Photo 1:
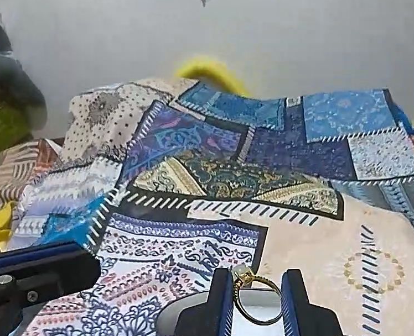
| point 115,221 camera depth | 14.2in. |
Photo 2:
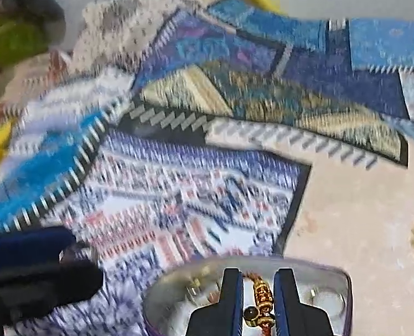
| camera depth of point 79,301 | 4.5in. |
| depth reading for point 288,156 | 9.6in. |
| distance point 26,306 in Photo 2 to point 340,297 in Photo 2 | 5.1in. |
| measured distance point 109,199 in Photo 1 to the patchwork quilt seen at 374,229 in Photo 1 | 11.3in. |
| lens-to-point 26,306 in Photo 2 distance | 3.6in. |
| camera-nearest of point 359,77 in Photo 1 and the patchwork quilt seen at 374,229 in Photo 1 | The patchwork quilt seen at 374,229 in Photo 1. |
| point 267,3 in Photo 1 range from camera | 50.0in. |
